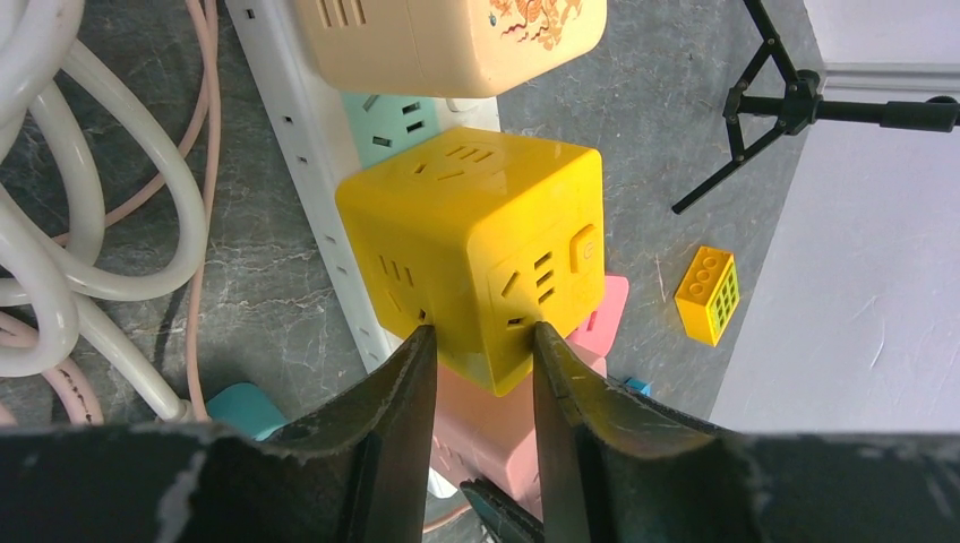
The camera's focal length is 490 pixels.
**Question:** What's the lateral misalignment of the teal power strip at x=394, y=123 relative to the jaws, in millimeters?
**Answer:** Left: 28 mm.

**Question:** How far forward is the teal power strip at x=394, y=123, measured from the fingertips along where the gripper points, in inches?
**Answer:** 2.2 in.

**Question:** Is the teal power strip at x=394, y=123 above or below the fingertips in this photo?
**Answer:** Above.

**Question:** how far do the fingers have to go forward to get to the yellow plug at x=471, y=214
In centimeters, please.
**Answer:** 0.6 cm.

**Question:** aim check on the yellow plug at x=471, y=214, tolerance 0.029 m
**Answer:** No.

